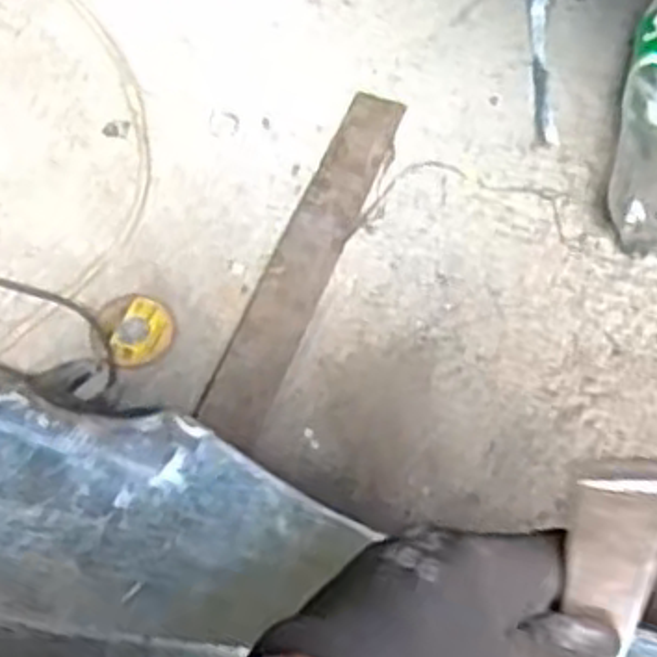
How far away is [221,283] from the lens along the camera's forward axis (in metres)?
0.959

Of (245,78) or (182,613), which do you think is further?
(245,78)

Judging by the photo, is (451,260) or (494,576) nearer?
(494,576)

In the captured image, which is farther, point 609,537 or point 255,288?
point 255,288

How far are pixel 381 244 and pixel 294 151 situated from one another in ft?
0.424

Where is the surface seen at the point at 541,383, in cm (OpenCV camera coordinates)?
(17.1, 4.4, 91.9)

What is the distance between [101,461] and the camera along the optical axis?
0.558m

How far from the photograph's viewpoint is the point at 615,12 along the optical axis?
1.128m

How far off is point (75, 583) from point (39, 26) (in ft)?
2.443

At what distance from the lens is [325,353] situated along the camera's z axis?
3.023 ft

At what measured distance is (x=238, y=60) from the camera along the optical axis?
1095 mm

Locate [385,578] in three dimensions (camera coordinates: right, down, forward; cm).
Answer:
(2.1, 9.2, 41.5)

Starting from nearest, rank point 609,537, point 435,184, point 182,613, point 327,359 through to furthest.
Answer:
1. point 609,537
2. point 182,613
3. point 327,359
4. point 435,184

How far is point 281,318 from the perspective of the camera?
3.081 feet

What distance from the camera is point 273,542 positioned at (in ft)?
1.776

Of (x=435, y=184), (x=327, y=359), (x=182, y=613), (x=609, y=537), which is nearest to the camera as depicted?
(x=609, y=537)

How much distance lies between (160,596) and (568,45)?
0.770 metres

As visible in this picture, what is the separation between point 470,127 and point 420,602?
0.716m

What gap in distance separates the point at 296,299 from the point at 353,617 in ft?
1.826

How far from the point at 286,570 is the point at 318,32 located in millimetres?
712

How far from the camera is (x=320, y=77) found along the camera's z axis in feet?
3.568

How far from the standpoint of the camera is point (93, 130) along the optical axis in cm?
104.2

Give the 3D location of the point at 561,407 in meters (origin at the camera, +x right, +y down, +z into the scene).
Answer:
(0.185, 0.063, 0.906)
